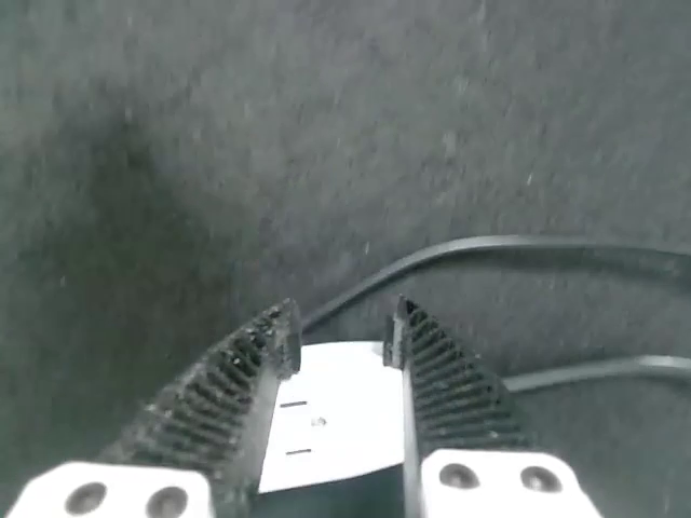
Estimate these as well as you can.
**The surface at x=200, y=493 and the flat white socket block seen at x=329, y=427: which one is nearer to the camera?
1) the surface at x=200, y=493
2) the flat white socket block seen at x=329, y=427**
1

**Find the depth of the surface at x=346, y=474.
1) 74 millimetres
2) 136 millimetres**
2

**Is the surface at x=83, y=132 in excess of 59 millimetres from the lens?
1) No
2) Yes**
2

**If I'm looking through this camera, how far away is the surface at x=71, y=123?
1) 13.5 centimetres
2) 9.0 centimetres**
1

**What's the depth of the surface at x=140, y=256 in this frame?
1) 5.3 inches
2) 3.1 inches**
1

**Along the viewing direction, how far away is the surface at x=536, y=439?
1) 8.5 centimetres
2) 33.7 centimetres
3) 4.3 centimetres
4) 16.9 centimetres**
1

